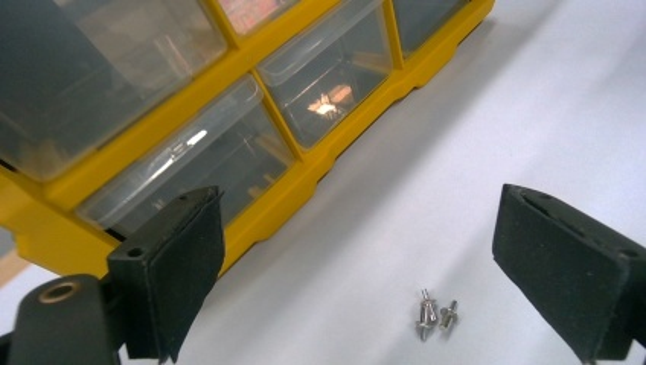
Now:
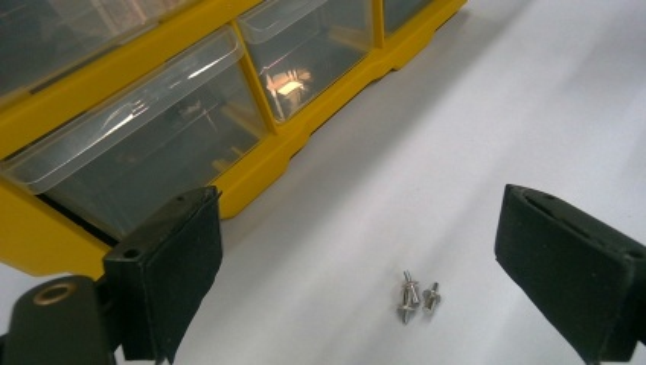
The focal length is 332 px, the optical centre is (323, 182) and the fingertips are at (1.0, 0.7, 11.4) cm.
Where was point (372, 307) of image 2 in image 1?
[392, 325]
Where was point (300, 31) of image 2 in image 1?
[326, 59]
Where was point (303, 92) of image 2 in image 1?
[335, 114]
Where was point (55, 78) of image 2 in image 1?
[115, 135]
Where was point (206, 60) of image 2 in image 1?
[232, 105]
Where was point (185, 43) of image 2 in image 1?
[212, 94]
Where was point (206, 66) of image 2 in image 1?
[232, 110]
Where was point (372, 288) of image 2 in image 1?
[392, 306]
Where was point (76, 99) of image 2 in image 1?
[131, 150]
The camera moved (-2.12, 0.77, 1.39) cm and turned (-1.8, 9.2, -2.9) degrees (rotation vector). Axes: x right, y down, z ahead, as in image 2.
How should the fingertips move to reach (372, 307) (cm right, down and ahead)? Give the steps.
Same point in image 1: (392, 325)
Lens distortion: small
With the camera's turn undone = (392, 325) rotated by (1.8, -9.2, 2.9) degrees = (330, 312)
Shift in x = 330 - 372 = -42 px
Pixels from centre = 330 - 323 = 7 px
Depth = (focal length * move right - pixels from centre * move ahead) / shift = (332 * (-2.12) - 7 * 1.39) / (-42) = (-703.84 - 9.73) / (-42) = -713.57 / (-42) = 17.0 cm
Right of the camera = (x - centre x) * depth / focal length = (372 - 323) * 17.0 / 332 = 2.5 cm
Down from the camera = (y - centre y) * depth / focal length = (307 - 182) * 17.0 / 332 = 6.4 cm
Offset = (right, down, depth) - fingertips = (2.5, 6.4, 17.0) - (1.0, 0.7, 11.4) = (1.5, 5.7, 5.6) cm
If I closed now, would that point be between the fingertips? no
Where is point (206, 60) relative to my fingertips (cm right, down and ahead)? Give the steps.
Same point in image 1: (232, 105)
Lens distortion: small
With the camera's turn undone = (232, 105) rotated by (1.8, -9.2, 2.9) degrees = (175, 83)
Shift in x = 175 - 206 = -31 px
Pixels from centre = 175 - 323 = -148 px
Depth = (focal length * move right - pixels from centre * move ahead) / shift = (332 * (-2.12) - (-148) * 1.39) / (-31) = (-703.84 - (-205.72)) / (-31) = -498.12 / (-31) = 16.1 cm
Right of the camera = (x - centre x) * depth / focal length = (206 - 323) * 16.1 / 332 = -5.7 cm
Down from the camera = (y - centre y) * depth / focal length = (60 - 182) * 16.1 / 332 = -5.9 cm
Offset = (right, down, depth) - fingertips = (-5.7, -5.9, 16.1) - (1.0, 0.7, 11.4) = (-6.7, -6.6, 4.7) cm
If I closed now, would that point be between the fingertips? no
